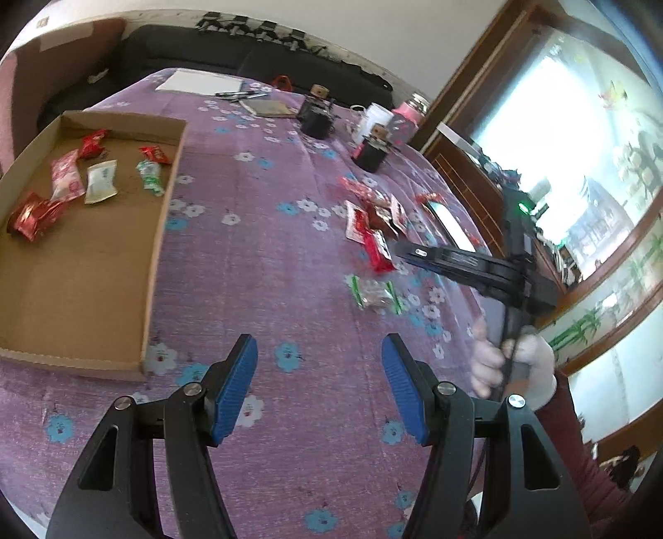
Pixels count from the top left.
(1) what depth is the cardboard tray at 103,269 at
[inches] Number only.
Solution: 5.7
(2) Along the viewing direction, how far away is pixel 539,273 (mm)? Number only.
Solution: 159
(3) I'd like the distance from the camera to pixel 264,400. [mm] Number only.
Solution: 156
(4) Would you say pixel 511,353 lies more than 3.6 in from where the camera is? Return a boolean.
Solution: True
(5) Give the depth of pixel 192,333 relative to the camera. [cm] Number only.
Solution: 16.1
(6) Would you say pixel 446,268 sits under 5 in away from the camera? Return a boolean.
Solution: False
